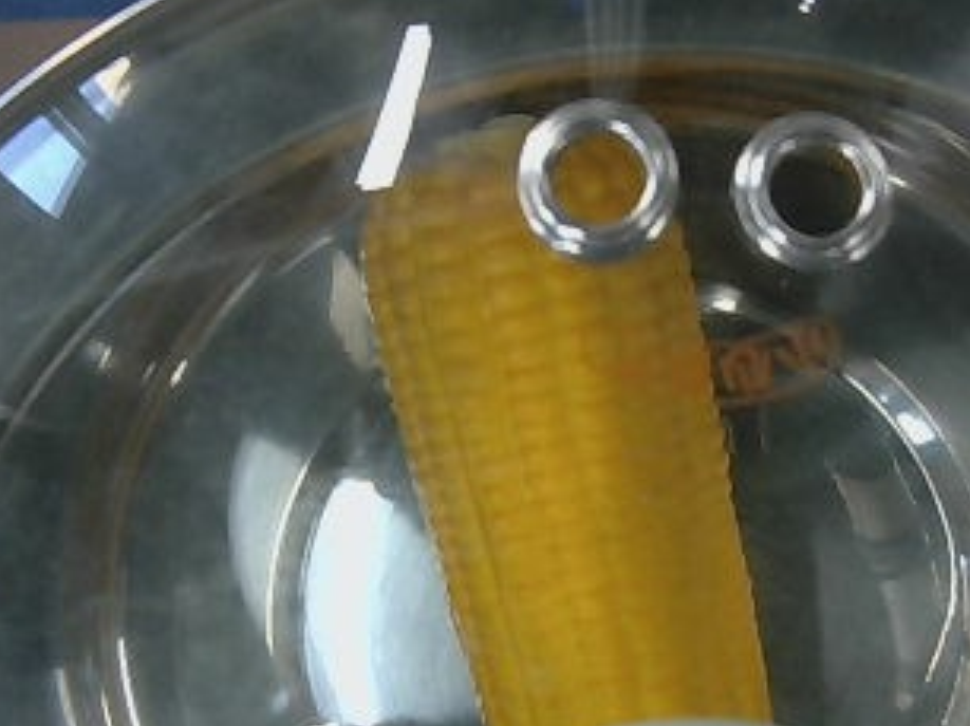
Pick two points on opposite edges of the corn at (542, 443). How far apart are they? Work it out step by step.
Real size ≈ 4.8 cm
Edge pixels: (412, 474), (718, 402)
Size in pixels = √((718 - 412)² + (474 - 402)²) = 314 px
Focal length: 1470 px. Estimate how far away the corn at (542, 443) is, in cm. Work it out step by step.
Distance from the camera = focal length × real size / size in pixels = 1470 × 4.8 / 314 = 22.5 cm
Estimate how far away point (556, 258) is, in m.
0.204
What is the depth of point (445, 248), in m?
0.204
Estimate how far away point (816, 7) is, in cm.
17.9
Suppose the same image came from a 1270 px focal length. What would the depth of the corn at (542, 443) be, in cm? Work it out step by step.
Distance from the camera = focal length × real size / size in pixels = 1270 × 4.8 / 314 = 19.4 cm
